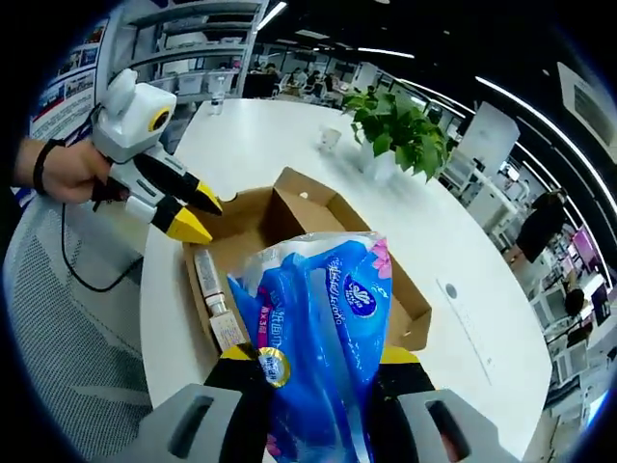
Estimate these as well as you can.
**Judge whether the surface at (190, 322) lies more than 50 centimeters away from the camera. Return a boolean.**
false

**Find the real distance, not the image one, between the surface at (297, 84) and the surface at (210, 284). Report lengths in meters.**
5.634 meters

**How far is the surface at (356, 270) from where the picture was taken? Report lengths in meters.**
I'd say 0.084 meters.

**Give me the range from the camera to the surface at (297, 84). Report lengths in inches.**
It's about 155.7 inches away.

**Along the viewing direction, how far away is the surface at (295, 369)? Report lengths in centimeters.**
I'd say 6.7 centimeters.

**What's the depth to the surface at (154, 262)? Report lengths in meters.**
Its depth is about 0.258 meters.

